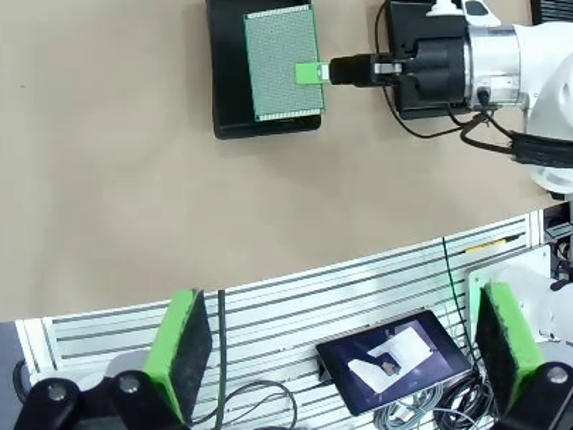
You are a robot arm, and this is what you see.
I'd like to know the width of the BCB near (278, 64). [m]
0.077 metres, roughly.
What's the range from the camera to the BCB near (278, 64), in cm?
Around 55.5 centimetres.
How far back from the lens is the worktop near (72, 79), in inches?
Looks like 21.1 inches.
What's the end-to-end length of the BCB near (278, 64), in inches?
Around 4.8 inches long.
